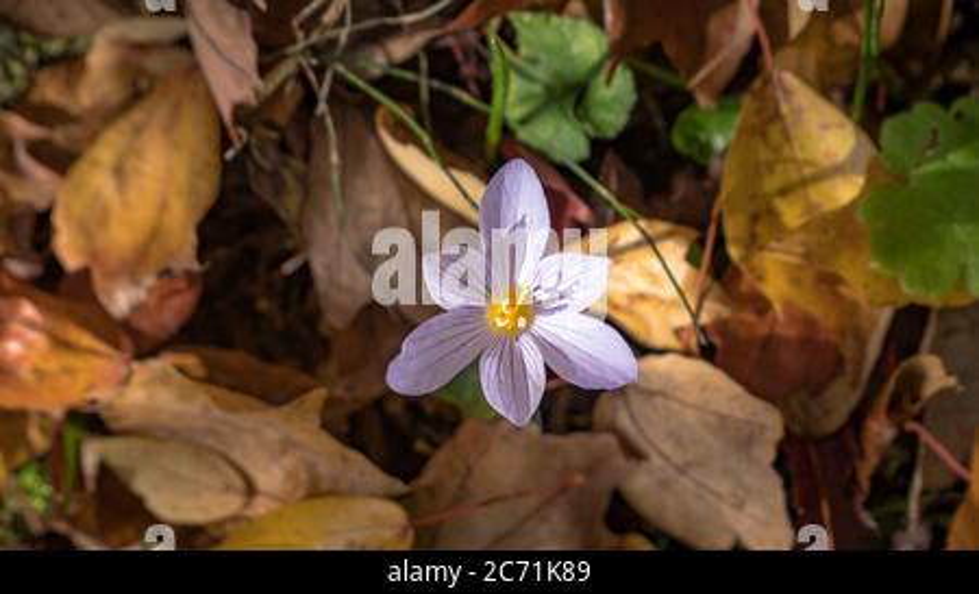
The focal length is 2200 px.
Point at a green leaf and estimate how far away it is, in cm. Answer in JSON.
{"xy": [564, 85], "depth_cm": 48.5}
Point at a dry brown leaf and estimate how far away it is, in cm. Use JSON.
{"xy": [246, 436], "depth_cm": 49.3}
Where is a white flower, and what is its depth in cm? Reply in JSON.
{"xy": [514, 310], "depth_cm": 43.4}
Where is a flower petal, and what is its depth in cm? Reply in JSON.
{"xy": [514, 225], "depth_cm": 42.6}
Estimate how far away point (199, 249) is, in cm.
50.3
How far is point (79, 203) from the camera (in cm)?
48.8
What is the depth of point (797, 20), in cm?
48.0
